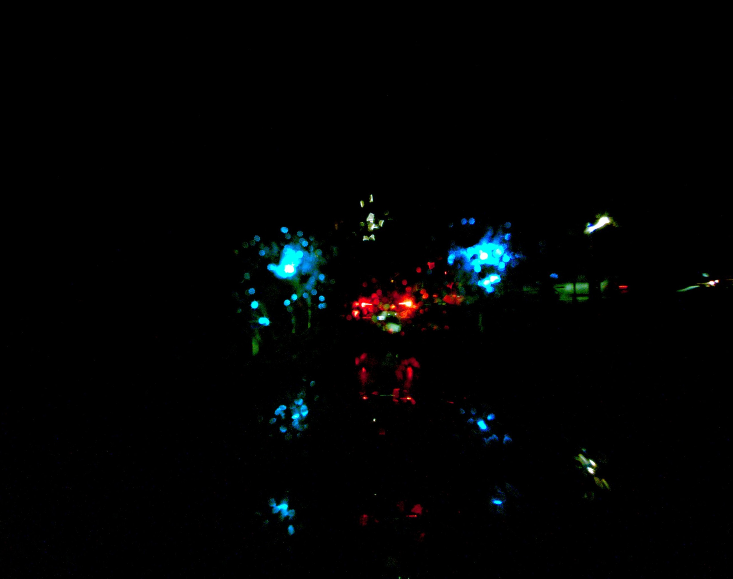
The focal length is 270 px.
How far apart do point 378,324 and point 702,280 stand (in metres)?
44.6

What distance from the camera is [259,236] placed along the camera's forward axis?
2200cm

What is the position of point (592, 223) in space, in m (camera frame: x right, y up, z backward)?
(12.36, 3.56, -15.38)

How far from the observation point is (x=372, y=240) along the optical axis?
30695 millimetres

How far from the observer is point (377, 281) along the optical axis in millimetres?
30825

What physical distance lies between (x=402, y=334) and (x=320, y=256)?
24.0m

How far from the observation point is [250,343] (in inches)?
297

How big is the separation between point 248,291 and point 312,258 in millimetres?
7807

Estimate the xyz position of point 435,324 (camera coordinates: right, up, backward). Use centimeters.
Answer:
(289, -165, -1239)

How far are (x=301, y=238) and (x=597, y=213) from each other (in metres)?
26.4

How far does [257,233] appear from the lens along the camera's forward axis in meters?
21.7

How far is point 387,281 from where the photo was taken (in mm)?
30689

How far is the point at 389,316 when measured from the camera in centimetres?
836

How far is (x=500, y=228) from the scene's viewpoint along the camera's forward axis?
27.4 ft

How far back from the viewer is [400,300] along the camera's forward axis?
8.42 m

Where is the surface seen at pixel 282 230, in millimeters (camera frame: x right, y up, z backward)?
(-6149, 3888, -18883)
